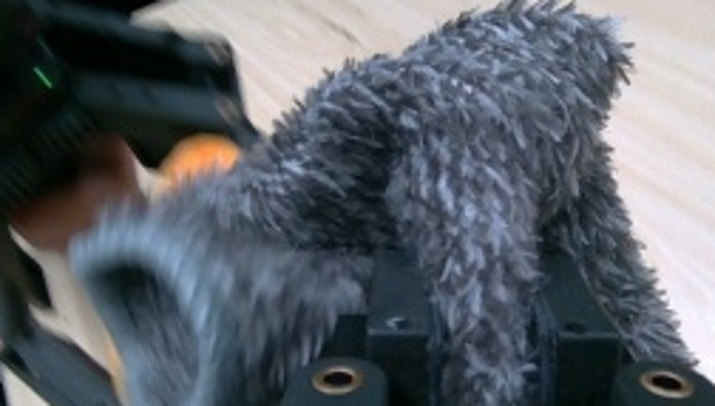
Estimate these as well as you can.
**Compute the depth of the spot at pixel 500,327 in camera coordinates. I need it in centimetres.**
7.7 cm

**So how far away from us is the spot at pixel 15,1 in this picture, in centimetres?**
18.3 cm

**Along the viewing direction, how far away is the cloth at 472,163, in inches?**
3.4 in

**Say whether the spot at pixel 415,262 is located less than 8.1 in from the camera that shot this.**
Yes

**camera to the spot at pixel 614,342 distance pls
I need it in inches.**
2.8 in

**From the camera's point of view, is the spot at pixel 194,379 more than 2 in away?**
Yes

